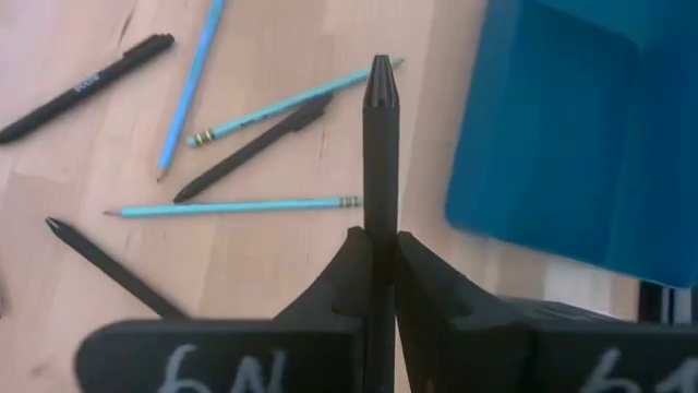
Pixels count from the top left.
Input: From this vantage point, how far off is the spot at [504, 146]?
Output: 0.314 metres.
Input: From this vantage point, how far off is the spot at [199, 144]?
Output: 0.263 metres.
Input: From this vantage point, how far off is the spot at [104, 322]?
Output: 0.240 metres.
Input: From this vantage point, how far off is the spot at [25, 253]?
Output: 0.235 metres.
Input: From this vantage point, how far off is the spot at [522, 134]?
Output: 0.319 metres.
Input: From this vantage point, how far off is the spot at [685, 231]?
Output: 0.270 metres.
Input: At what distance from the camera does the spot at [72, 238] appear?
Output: 0.236 metres.
